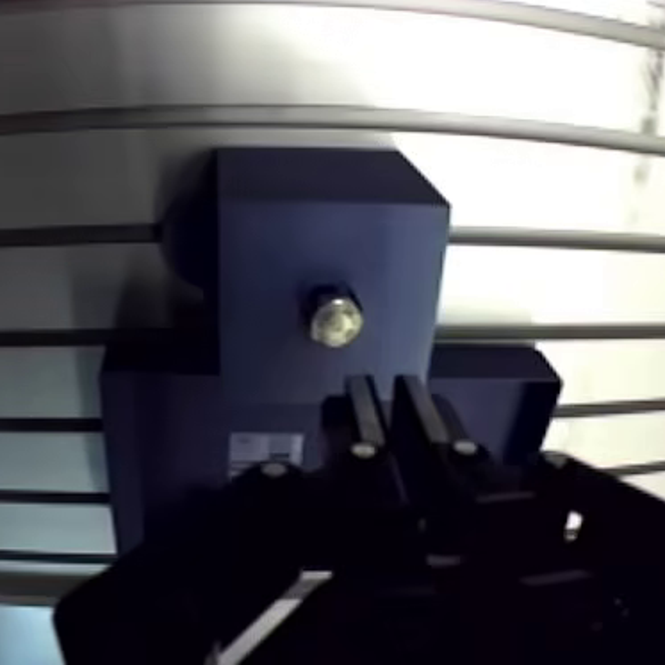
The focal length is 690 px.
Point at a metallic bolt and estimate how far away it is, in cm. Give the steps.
Location: (336, 316)
Opposite edges: (309, 320), (362, 320)
Span in pixels = 362 - 309 = 53 px
Real span ≈ 1.8 cm
Distance = focal length · real span / span in pixels = 690 · 1.8 / 53 = 23.4 cm
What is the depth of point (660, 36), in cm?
25.2
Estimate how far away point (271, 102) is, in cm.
25.8
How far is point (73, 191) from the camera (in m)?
0.271
